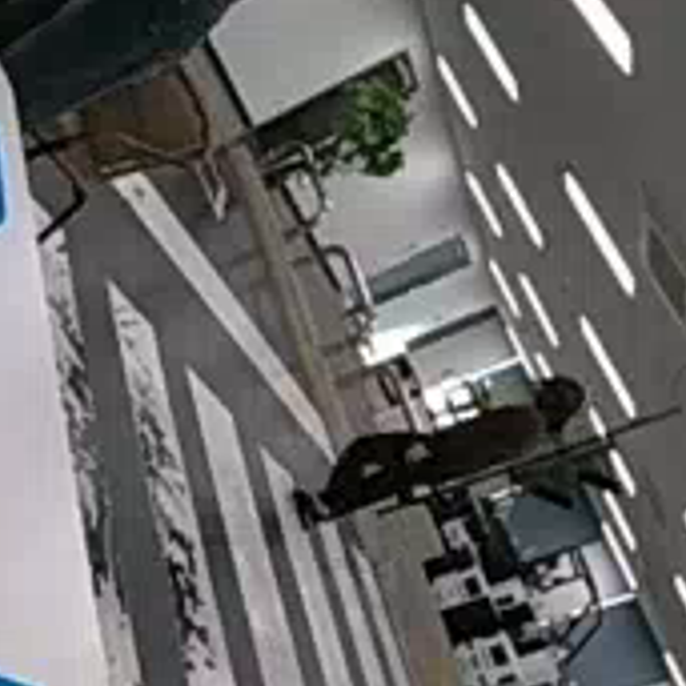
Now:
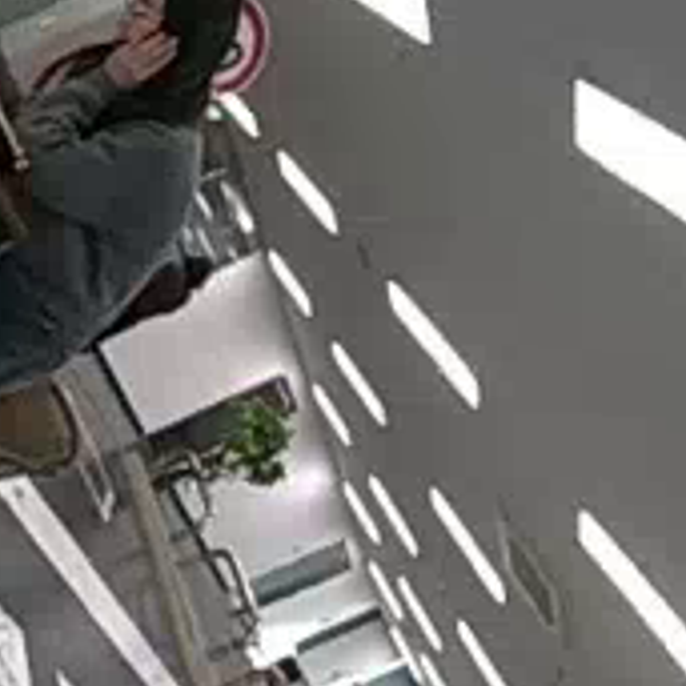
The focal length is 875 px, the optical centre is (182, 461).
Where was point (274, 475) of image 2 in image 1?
[392, 165]
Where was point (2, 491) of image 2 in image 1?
[122, 190]
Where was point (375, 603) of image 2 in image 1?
[492, 301]
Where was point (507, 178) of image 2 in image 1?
out of view
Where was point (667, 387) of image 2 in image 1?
out of view
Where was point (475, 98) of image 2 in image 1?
out of view
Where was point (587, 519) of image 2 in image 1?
out of view
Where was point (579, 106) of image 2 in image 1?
out of view
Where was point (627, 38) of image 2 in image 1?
out of view
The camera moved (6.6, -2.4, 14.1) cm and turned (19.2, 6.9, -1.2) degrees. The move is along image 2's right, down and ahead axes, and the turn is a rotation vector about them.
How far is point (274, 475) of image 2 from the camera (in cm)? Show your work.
Same point in image 1: (392, 165)
Lens distortion: small
Without the rotation = (392, 165) rotated by (-19.2, -6.9, 1.2) degrees = (277, 475)
Shift in x = 277 - 274 = 3 px, too small to triangulate
Depth by eye ~ 865.8 cm
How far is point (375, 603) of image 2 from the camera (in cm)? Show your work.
Same point in image 1: (492, 301)
Lens distortion: small
Without the rotation = (492, 301) rotated by (-19.2, -6.9, 1.2) degrees = (376, 603)
Shift in x = 376 - 375 = 1 px, too small to triangulate
Depth by eye ~ 893.2 cm
